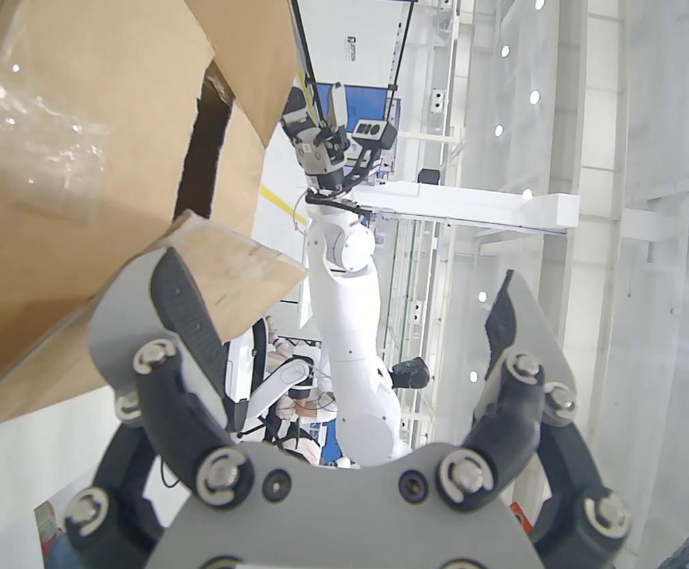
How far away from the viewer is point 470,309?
6726 mm

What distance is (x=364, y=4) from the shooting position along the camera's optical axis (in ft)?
8.54

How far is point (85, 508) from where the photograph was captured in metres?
0.07

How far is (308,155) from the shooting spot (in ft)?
1.42

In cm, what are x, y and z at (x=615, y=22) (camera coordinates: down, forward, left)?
(-380.0, 404.8, -396.0)

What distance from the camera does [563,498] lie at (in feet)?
0.23

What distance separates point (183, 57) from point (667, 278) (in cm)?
519.4

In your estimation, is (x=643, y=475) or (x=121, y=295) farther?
(x=643, y=475)

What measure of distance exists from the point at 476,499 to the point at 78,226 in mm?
178

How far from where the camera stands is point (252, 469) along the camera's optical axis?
0.06 m

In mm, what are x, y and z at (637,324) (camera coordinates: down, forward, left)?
(533, 3977, -3726)

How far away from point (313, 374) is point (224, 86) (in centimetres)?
183.9

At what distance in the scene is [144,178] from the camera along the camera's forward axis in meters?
0.17

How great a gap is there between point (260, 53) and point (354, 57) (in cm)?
377.9

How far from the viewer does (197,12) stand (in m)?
0.20

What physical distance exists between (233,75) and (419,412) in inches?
300.46

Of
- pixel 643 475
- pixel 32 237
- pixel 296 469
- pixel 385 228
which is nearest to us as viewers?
pixel 296 469

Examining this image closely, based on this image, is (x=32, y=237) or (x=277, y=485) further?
(x=32, y=237)

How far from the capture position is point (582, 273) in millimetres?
4523

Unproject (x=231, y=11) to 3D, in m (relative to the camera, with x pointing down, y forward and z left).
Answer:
(-0.218, 0.235, 0.091)

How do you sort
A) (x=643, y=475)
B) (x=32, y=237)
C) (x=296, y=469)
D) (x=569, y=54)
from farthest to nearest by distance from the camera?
(x=569, y=54) > (x=643, y=475) > (x=32, y=237) > (x=296, y=469)

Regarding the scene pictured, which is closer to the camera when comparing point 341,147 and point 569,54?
point 341,147

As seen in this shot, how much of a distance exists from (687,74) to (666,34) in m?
0.73
